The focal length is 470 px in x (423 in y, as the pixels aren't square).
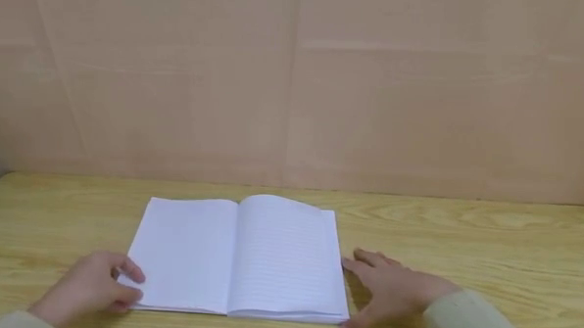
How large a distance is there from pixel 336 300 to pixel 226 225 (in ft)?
0.627

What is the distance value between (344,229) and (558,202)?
0.364 m

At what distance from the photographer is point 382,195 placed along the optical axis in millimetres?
788

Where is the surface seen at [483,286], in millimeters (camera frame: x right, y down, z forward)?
(239, 173, 638)

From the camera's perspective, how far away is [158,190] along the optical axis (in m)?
0.734

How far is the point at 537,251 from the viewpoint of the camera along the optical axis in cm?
70.8

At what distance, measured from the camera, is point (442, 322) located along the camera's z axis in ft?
1.499

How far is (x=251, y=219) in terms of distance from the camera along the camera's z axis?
69.0 centimetres

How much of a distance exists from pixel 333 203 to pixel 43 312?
1.494 ft

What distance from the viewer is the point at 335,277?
0.620 m

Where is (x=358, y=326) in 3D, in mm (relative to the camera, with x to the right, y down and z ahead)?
(73, 205, 549)

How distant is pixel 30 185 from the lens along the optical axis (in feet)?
2.379

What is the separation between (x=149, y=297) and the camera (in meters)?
0.554

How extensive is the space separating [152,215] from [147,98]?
19.4 cm

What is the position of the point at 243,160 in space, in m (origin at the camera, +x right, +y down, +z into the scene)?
(-0.078, -0.006, 0.726)

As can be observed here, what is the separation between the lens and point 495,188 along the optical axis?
797 mm
